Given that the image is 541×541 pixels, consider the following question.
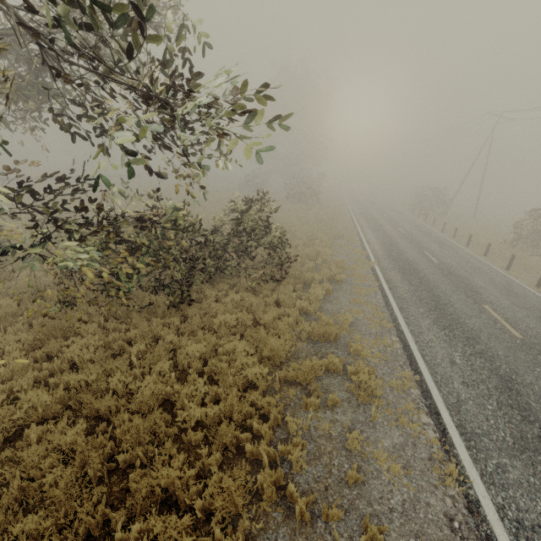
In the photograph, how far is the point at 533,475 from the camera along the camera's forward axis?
4703 millimetres

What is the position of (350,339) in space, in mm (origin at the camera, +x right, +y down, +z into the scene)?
(2466, 2127, 8352)

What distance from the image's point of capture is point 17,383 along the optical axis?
543 cm

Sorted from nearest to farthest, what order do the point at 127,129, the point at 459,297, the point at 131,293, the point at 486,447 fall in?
the point at 127,129
the point at 486,447
the point at 131,293
the point at 459,297

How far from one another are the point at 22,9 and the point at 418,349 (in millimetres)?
10443

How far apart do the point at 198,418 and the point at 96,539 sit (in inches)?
77.2

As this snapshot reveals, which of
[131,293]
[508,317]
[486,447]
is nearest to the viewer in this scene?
[486,447]

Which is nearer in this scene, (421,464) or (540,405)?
(421,464)

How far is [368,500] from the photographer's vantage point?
4324 mm

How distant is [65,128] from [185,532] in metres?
6.75

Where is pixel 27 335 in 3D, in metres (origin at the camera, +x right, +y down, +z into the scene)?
(-5.98, 1.59, 6.66)

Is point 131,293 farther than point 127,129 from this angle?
Yes

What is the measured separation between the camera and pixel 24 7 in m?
2.59

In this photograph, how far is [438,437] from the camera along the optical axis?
5.44m

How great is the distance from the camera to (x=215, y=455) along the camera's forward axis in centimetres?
473

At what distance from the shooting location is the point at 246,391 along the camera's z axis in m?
6.38

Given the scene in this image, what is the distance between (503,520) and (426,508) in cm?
107

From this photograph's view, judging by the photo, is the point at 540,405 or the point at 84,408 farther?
the point at 540,405

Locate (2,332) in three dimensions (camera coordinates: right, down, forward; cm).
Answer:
(-726, 168, 732)

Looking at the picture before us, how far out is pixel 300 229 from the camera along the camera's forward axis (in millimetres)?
21359

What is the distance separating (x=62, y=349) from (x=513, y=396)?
10.7m

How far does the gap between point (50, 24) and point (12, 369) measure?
701cm

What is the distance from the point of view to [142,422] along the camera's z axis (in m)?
4.79
